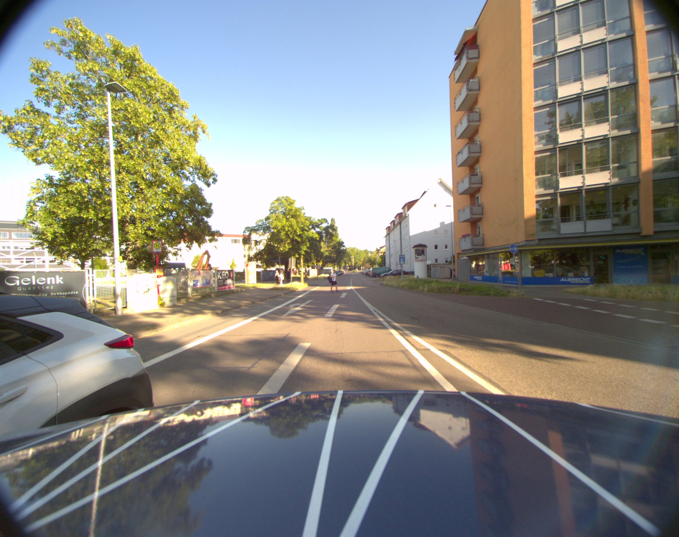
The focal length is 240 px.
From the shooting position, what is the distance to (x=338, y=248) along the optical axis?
6328 cm

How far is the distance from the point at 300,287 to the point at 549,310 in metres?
19.1

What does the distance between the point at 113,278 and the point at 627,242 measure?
24.9 metres

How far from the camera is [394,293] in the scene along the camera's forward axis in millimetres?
17303

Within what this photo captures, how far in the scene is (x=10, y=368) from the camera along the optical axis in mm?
1277

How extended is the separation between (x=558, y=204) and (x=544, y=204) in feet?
4.67

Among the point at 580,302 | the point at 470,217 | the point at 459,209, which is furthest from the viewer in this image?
the point at 459,209

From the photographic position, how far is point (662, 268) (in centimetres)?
1426

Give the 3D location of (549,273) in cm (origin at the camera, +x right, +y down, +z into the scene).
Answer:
(1648, 18, 1879)

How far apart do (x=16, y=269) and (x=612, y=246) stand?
112 m

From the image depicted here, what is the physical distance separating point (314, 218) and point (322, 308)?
15573mm

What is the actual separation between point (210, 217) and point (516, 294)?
17438 mm

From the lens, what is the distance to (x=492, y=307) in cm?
1005

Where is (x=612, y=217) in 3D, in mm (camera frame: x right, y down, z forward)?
(16619, -3295, 14609)

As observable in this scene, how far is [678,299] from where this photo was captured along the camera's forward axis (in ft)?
31.7

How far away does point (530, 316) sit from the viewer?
8.30 metres

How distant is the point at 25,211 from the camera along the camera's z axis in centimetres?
1095

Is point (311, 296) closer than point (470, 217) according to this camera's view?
Yes

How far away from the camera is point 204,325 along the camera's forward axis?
835cm

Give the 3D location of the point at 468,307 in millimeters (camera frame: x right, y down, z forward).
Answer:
(5527, 1575, 10316)

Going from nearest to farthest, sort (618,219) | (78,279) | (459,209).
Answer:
1. (78,279)
2. (618,219)
3. (459,209)

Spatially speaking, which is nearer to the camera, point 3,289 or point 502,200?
point 3,289

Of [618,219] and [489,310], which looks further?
[618,219]
